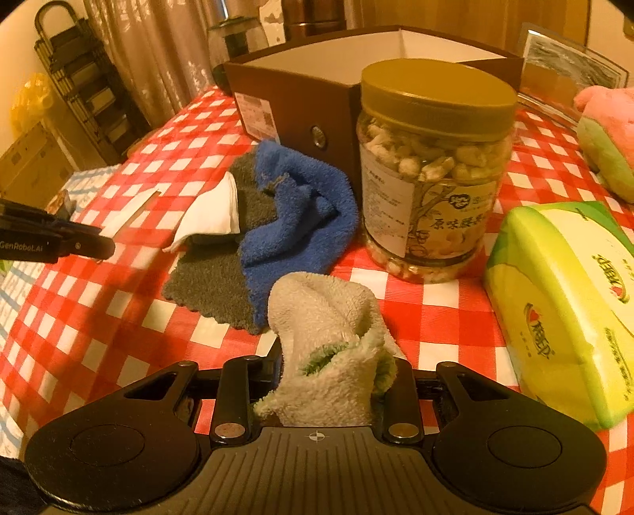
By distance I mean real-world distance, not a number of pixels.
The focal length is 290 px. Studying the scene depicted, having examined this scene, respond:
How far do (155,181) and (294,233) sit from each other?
0.25m

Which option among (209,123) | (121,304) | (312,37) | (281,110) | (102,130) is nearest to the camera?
(121,304)

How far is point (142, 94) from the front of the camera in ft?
5.07

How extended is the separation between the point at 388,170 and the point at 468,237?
0.228 ft

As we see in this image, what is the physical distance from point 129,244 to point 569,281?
1.218ft

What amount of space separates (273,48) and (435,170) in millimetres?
334

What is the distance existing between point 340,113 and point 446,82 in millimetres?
87

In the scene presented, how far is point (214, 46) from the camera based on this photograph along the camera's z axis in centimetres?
42.4

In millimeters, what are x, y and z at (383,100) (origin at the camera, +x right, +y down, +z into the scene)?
(33, -85, 124)

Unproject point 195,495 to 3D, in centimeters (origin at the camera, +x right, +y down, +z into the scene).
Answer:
(-2.1, 3.8, 3.7)

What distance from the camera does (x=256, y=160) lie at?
294mm

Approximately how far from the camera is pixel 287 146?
0.964ft

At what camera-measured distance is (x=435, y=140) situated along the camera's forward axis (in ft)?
0.41

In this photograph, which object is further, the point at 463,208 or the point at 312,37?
the point at 312,37

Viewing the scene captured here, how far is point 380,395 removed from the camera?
0.07m

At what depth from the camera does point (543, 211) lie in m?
0.13

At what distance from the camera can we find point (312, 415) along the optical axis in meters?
0.07

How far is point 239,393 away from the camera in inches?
2.83

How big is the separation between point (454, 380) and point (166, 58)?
2033mm

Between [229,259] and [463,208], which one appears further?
[229,259]

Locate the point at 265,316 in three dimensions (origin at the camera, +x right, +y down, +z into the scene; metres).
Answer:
(-0.036, 0.030, 0.204)

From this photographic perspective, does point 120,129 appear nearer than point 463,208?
No

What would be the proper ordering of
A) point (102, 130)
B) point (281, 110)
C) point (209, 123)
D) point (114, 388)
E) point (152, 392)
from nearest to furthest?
point (152, 392)
point (114, 388)
point (281, 110)
point (209, 123)
point (102, 130)
